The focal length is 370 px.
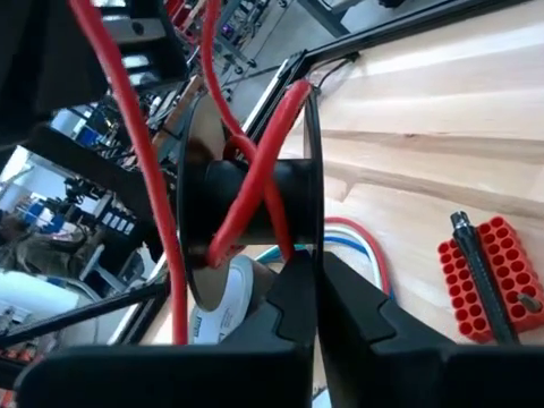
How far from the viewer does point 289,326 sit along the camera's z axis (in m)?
0.062

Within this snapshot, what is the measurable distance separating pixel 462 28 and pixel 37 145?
0.646m

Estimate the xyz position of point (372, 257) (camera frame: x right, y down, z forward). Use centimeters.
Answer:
(8.3, 4.4, 30.0)

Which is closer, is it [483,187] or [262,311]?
[262,311]

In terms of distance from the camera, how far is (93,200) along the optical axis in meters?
2.166

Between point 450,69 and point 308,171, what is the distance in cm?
31.1

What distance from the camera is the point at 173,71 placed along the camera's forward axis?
0.194m

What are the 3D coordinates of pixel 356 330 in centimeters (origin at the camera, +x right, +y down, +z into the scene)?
(1.5, 2.2, 6.4)

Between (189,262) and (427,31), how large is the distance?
0.430 meters

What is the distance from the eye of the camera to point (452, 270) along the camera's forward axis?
23.1cm

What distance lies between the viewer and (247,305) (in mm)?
287

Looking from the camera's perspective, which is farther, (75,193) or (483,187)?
(75,193)

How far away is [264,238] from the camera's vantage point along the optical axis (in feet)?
0.403

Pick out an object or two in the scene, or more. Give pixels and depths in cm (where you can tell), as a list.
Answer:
- red strand (283, 231)
- red bit holder (507, 261): 20.0 cm
- small black round spool (226, 190): 12.1 cm

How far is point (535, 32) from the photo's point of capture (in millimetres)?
286

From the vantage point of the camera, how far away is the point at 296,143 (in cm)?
56.0

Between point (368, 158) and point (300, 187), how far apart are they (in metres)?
0.291
